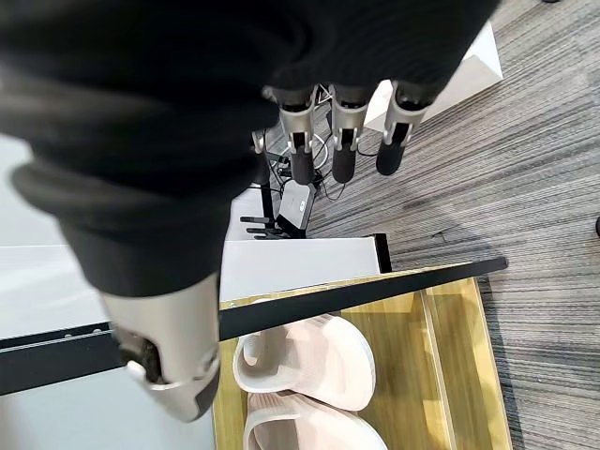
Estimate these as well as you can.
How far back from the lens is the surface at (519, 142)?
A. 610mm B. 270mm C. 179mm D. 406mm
A
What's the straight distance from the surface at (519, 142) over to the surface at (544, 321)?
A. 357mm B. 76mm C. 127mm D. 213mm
A
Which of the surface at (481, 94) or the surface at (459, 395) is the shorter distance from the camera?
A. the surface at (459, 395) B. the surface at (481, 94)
A
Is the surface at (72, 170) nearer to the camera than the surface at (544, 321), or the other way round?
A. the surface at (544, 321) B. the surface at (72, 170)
B
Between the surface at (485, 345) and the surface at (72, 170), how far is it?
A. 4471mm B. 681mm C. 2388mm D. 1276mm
B
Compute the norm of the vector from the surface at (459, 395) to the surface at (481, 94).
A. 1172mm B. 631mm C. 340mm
B
